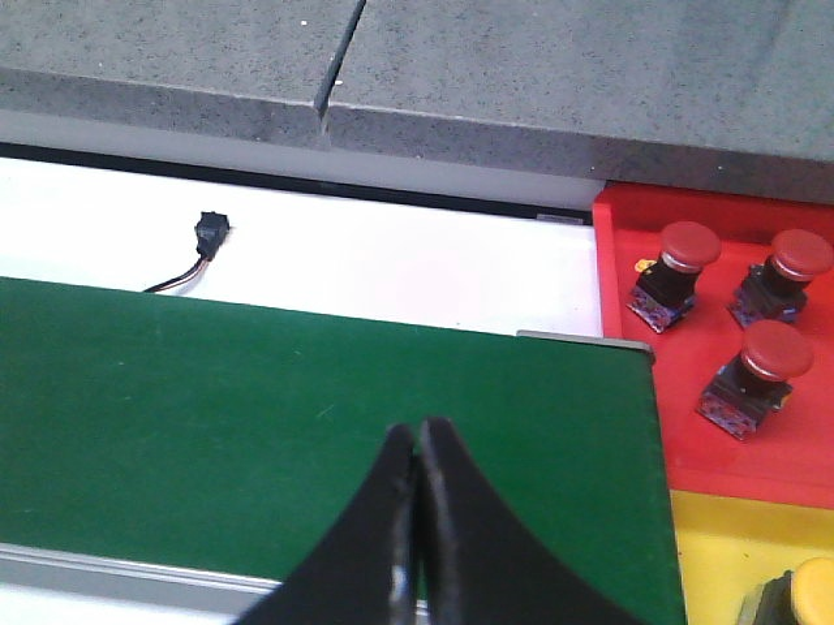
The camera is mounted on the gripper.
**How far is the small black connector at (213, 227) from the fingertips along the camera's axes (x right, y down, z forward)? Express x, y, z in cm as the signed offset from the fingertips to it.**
(-15.6, -8.6, 37.6)

